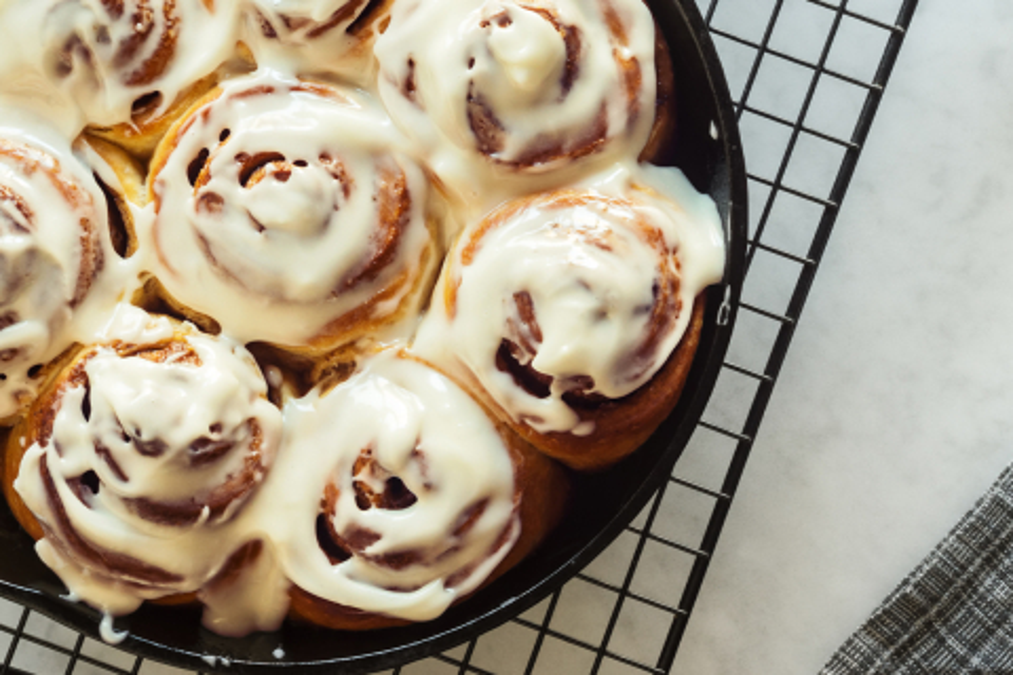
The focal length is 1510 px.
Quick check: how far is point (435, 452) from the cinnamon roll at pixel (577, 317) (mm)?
58

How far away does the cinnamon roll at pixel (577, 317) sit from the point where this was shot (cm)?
41.5

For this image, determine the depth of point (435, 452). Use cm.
43.3

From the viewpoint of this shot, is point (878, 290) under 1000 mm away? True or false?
True

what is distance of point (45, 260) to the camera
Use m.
0.437

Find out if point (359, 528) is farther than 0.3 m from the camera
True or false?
True

